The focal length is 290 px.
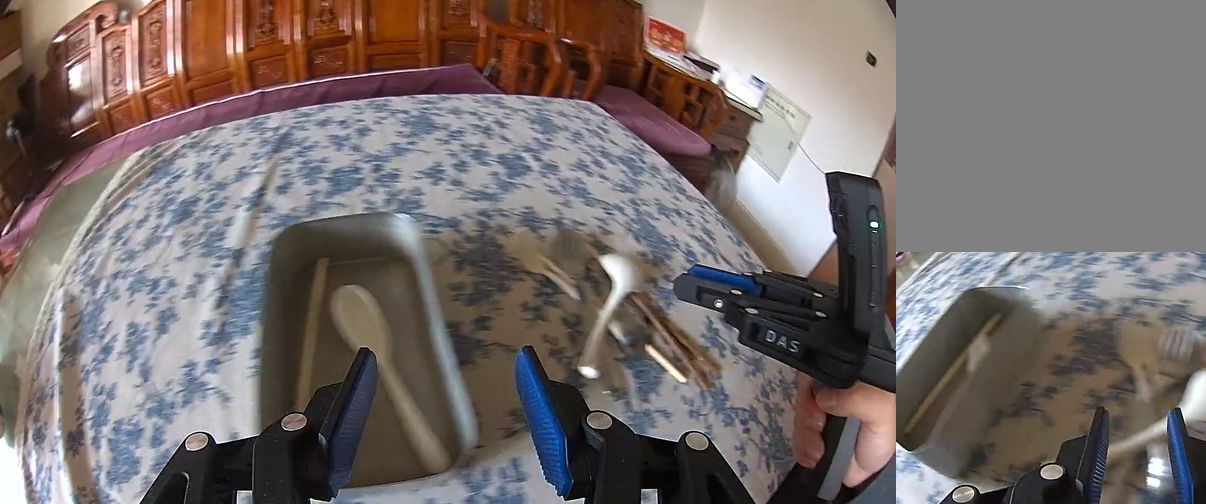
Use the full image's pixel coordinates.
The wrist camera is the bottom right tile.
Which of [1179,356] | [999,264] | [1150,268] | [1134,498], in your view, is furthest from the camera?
[999,264]

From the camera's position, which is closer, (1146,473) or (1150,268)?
(1146,473)

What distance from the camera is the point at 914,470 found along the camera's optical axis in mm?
288

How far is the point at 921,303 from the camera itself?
54.9cm

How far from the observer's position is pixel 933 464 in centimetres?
23.9

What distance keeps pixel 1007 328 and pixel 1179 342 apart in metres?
0.165

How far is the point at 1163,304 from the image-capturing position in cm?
29.4

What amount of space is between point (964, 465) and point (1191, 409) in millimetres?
204

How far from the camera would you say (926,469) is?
11.12 inches

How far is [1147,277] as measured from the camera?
33.5cm

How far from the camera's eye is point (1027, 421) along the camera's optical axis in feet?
0.887

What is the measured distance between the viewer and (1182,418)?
0.106 m

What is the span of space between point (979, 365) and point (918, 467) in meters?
0.141

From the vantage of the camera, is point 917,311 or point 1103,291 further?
point 917,311

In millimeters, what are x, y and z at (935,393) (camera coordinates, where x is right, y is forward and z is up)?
(-145, 342, -22)

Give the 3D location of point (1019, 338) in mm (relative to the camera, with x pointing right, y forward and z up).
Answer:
(-33, 300, 39)

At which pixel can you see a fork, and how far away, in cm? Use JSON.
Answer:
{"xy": [1178, 342], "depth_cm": 25.3}

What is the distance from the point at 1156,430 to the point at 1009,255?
1.472 feet
